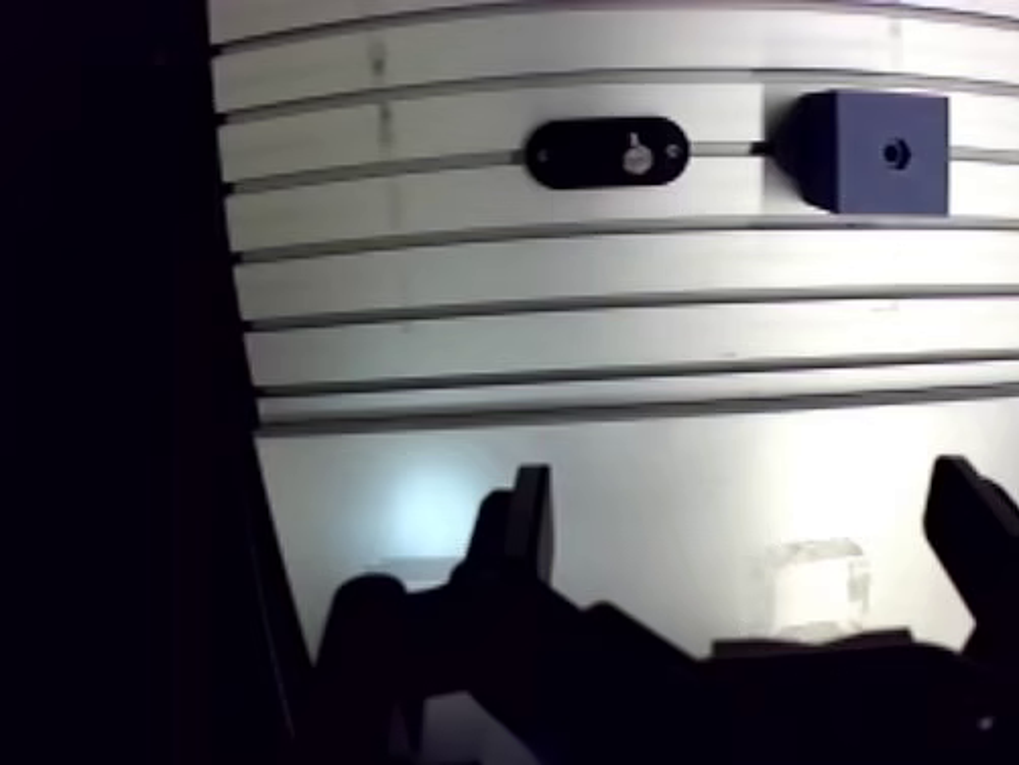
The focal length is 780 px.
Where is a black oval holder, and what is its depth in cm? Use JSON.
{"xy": [560, 155], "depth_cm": 47.8}
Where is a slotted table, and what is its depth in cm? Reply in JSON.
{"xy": [725, 326], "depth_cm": 52.9}
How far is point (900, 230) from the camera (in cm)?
50.9
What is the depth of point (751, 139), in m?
0.488
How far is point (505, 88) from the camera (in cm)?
47.8
